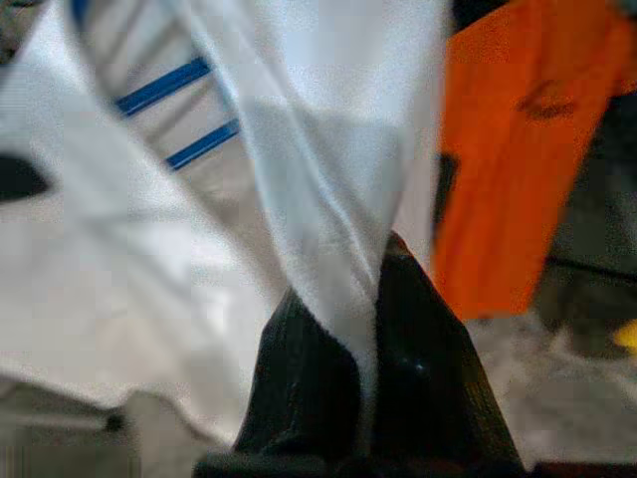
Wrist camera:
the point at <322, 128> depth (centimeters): 8.0
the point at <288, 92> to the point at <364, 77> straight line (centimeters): 1.6
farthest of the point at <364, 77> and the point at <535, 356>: point at <535, 356>
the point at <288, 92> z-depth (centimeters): 8.5
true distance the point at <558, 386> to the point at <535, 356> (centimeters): 7.6
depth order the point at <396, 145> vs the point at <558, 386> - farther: point at <558, 386>
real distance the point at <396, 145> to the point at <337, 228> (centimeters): 2.3
